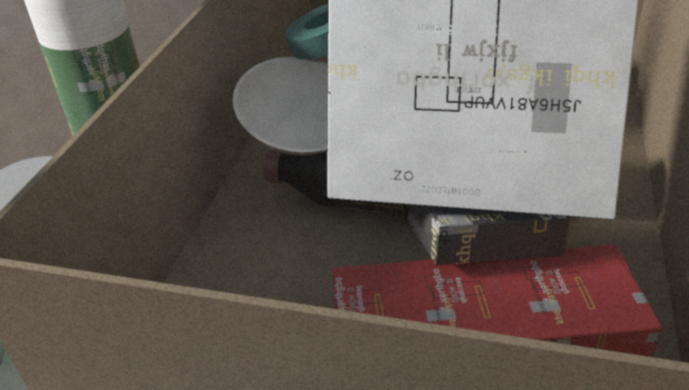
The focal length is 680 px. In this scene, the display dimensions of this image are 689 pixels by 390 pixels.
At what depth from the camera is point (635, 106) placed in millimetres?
726

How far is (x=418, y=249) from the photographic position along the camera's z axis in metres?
0.570

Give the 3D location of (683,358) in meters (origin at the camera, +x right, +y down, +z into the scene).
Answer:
(0.231, 0.111, 0.465)

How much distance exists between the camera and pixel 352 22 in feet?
1.422

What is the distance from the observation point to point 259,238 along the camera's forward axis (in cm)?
59.1

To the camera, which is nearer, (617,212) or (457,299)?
(457,299)

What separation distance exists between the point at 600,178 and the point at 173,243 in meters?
0.337

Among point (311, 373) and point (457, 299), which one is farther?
point (457, 299)

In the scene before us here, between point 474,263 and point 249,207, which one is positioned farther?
point 249,207

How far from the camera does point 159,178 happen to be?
20.87 inches

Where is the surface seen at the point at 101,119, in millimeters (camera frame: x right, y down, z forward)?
(-158, -49, 444)

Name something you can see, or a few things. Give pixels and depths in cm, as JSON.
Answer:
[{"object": "bowl", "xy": [285, 105], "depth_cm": 61.1}, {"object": "box", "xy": [487, 234], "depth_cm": 45.0}]

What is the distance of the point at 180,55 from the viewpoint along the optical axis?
0.541 metres

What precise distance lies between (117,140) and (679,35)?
46.5cm

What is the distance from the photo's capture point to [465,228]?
17.52 inches

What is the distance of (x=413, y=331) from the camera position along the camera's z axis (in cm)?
29.2

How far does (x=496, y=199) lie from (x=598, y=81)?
0.307ft

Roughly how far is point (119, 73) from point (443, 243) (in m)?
0.329
